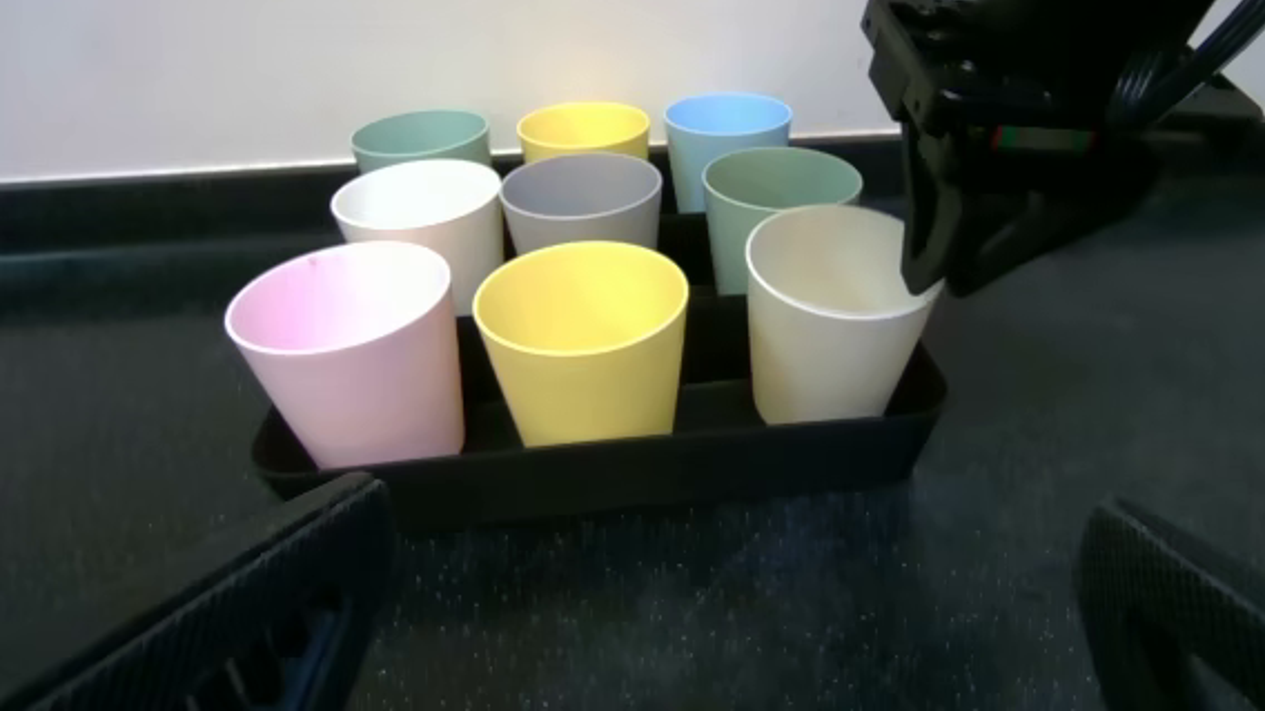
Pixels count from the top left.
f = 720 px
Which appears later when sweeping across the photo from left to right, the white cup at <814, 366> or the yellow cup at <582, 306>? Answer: the white cup
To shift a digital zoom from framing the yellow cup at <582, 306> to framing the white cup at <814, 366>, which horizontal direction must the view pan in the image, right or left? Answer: right
